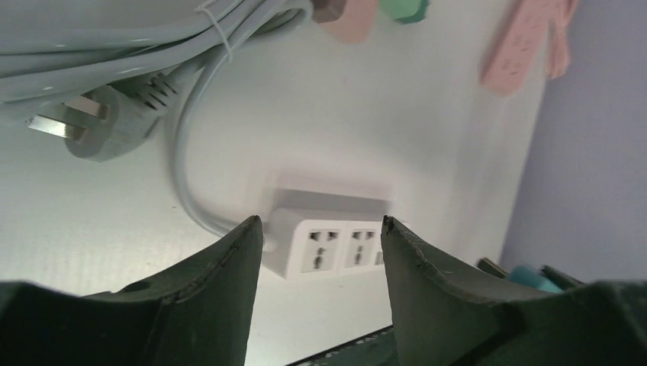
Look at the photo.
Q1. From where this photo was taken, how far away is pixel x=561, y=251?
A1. I'd say 66.7 centimeters.

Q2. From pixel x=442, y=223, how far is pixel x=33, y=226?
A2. It's about 43.7 centimeters.

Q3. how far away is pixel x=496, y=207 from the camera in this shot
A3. I'd estimate 61.4 centimeters.

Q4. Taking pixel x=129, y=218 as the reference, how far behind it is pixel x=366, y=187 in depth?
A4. The gap is 14.4 centimeters.

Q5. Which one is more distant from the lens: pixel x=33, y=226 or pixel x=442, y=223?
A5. I'd go with pixel x=442, y=223.

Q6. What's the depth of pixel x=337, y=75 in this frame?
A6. Roughly 26.7 centimeters from the viewpoint.

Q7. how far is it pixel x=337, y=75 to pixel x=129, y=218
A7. About 18.2 centimeters apart.

